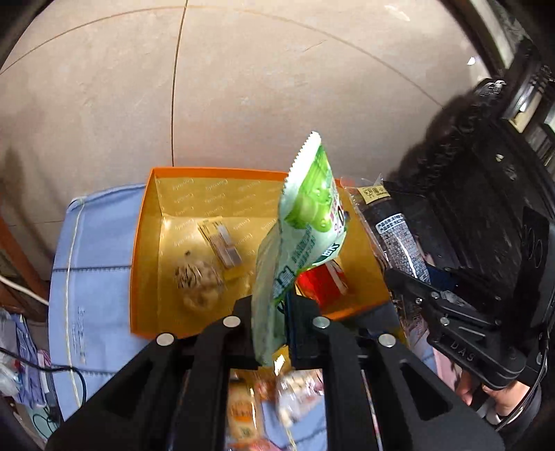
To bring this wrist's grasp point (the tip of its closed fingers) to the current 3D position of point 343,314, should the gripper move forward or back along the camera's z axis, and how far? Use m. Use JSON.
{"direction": "forward", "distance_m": 0.091}

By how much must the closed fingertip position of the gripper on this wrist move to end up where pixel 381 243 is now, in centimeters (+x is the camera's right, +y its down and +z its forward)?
(8.9, -2.3, 3.2)

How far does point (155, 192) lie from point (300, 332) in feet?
0.954

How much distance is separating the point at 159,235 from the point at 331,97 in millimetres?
356

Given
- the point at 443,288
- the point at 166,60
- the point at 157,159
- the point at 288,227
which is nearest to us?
the point at 288,227

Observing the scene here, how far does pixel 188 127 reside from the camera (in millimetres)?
278

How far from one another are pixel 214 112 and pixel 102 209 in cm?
26.8

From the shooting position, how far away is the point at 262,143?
0.341 metres

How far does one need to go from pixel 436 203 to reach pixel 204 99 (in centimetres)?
54.9

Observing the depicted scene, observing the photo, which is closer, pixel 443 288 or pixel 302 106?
pixel 443 288

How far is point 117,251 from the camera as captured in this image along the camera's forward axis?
27.7 cm

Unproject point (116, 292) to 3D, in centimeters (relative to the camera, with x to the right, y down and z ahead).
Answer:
(-24.0, 9.5, 24.6)

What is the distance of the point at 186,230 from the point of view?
13.36 inches

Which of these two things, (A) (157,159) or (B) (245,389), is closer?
(B) (245,389)

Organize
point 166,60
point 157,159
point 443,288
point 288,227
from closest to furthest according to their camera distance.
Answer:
1. point 288,227
2. point 443,288
3. point 166,60
4. point 157,159

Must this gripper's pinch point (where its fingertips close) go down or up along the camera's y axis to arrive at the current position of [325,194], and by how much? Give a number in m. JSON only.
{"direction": "up", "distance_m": 0.048}

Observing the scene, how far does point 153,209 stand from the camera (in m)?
0.269

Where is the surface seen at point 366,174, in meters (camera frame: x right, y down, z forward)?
(0.221, -0.132, 0.476)

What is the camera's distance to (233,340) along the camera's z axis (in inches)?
2.87

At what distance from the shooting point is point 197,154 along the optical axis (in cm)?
32.5

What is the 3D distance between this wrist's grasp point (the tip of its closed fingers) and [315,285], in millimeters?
216

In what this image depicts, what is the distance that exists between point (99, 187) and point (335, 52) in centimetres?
46.0

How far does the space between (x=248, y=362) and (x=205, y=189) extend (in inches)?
11.24

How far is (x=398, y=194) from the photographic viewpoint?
41.4 centimetres

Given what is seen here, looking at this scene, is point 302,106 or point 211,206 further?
point 211,206

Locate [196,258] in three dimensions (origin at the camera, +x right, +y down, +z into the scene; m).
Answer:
(-0.105, 0.040, 0.271)

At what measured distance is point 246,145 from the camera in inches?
13.25
